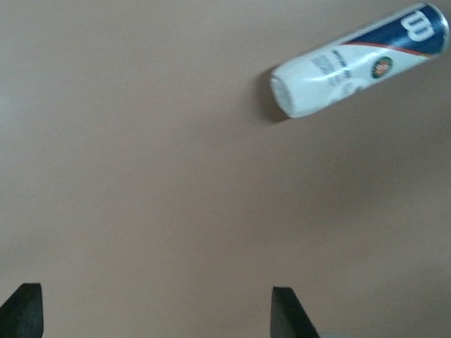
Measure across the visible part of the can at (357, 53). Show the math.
True span ~ 6.9 cm
Edges: (349, 34), (372, 85)
Span in pixels = sqrt((372 - 349)**2 + (85 - 34)**2) = 56 px
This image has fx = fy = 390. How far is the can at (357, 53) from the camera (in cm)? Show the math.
Distance = focal length * true span / span in pixels = 390 * 6.9 / 56 = 48.1 cm
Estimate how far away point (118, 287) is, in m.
0.585
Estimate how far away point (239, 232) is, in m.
0.589
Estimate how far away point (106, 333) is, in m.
0.602
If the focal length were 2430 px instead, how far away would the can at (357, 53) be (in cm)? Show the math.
Distance = focal length * true span / span in pixels = 2430 * 6.9 / 56 = 299.4 cm
